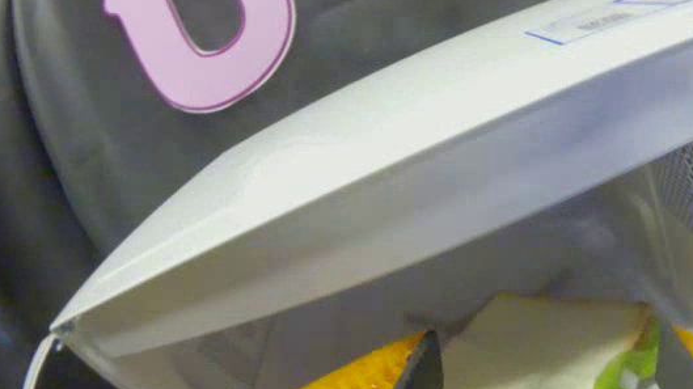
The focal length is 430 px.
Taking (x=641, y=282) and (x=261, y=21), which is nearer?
(x=641, y=282)

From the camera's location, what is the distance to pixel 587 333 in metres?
0.192

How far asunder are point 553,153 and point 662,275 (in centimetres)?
19.1

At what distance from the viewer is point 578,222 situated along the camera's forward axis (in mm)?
339

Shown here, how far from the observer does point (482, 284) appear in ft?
1.091

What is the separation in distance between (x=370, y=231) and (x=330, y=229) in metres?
0.011

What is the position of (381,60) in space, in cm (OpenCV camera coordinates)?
(3.4, -17.6, 48.1)

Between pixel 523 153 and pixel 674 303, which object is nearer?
pixel 523 153

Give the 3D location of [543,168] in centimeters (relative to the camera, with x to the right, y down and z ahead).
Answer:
(5.0, -0.7, 9.9)

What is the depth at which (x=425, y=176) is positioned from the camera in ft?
0.347

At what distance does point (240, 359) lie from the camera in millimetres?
275

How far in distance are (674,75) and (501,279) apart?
278mm

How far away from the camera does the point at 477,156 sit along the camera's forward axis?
0.101m

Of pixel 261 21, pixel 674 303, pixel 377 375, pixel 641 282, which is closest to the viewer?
pixel 377 375

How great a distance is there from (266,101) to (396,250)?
1.516 feet

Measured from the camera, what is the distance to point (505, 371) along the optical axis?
8.18 inches

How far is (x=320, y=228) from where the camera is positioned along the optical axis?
4.68 inches

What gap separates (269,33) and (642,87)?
0.487 metres

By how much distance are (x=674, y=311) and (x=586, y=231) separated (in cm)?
13.8

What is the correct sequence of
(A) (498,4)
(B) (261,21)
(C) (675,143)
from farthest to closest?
(B) (261,21) → (A) (498,4) → (C) (675,143)

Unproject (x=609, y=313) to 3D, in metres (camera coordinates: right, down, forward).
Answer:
(0.139, 0.080, 0.193)

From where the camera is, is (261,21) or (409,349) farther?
(261,21)

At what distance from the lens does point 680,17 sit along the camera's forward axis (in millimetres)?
86
